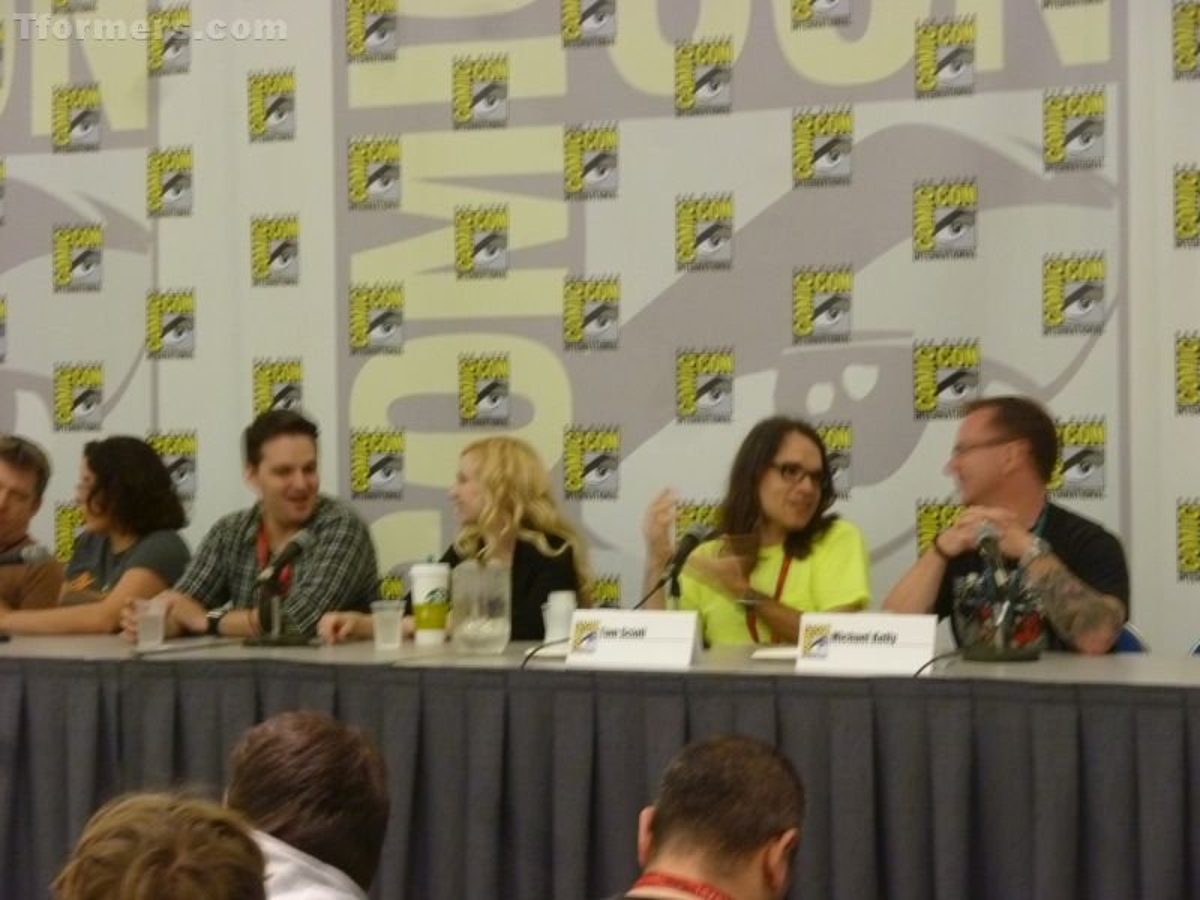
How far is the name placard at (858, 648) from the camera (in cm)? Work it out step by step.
Opposite edges: (797, 642), (936, 645)
True span parallel to the image plane ≈ 26.8 cm
Span in the image = √((936 - 797)² + (645 - 642)²) = 139 px
Focal length ≈ 2980 px
Distance from the camera = focal length · true span / span in the image = 2980 · 26.8 / 139 = 574.6 cm
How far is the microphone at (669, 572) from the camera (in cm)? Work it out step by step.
Opposite edges: (696, 526), (640, 609)
True span parallel to the image plane ≈ 21.3 cm
Span in the image = √((696 - 640)² + (609 - 526)²) = 100 px
Distance from the camera = focal length · true span / span in the image = 2980 · 21.3 / 100 = 634.7 cm
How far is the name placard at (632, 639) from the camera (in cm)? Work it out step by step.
Opposite edges: (568, 637), (700, 641)
True span parallel to the image plane ≈ 26.4 cm
Span in the image = √((700 - 568)² + (641 - 637)²) = 132 px
Distance from the camera = focal length · true span / span in the image = 2980 · 26.4 / 132 = 596.0 cm
